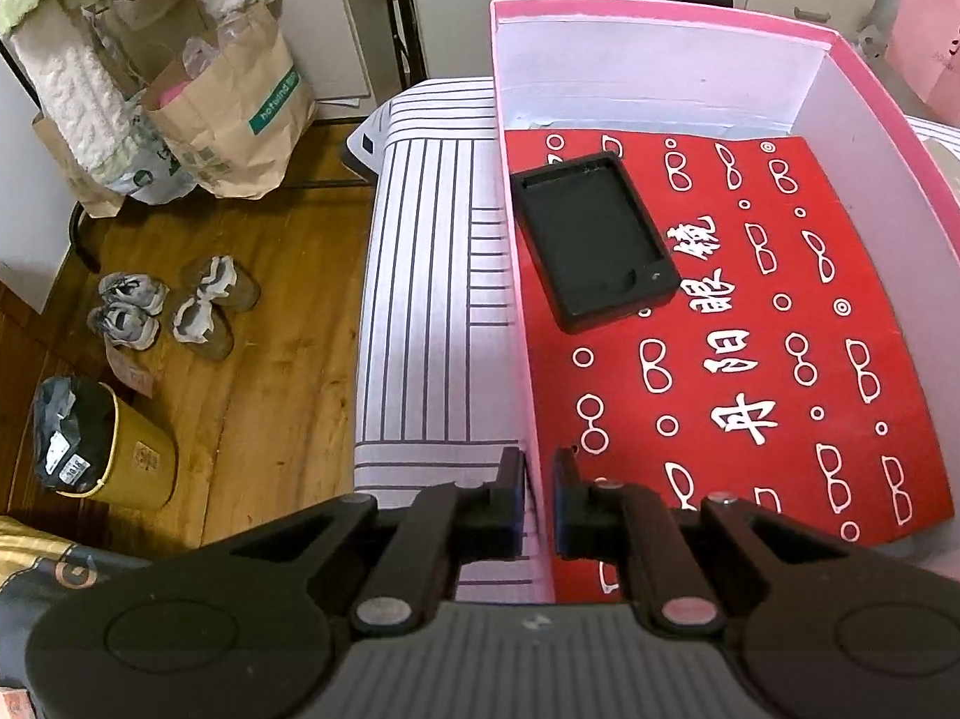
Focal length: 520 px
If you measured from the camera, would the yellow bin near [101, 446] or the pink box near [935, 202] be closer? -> The pink box is nearer.
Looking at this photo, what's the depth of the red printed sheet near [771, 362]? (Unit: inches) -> The depth is 9.1 inches.
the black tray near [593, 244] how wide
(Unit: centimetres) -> That'd be about 6.3 centimetres.
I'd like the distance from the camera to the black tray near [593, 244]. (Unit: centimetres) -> Maybe 25.7 centimetres.
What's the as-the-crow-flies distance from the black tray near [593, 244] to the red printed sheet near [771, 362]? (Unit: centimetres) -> Somewhere around 10.6 centimetres.
